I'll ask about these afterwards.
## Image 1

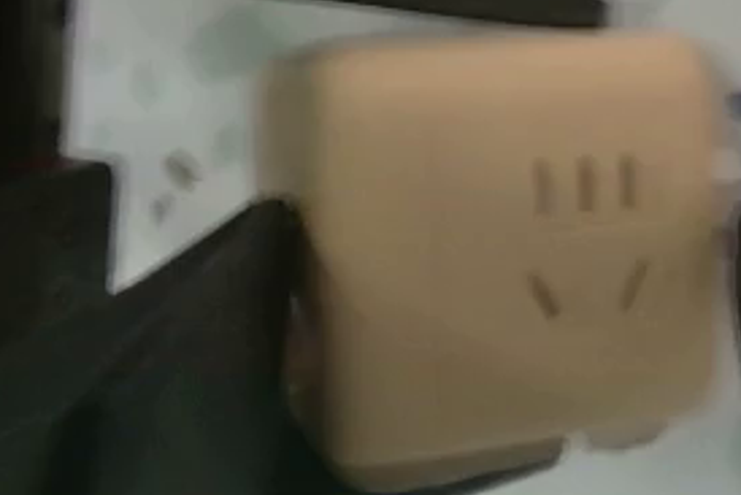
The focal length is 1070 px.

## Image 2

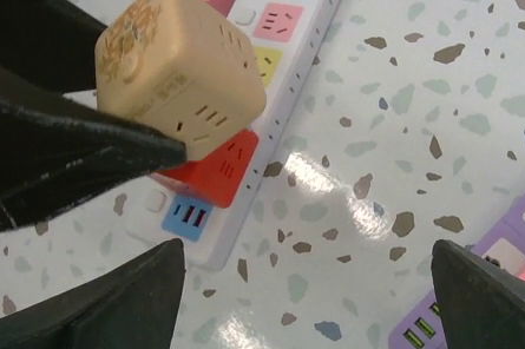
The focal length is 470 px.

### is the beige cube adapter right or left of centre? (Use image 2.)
left

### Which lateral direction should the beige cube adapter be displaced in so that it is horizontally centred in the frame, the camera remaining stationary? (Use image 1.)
left

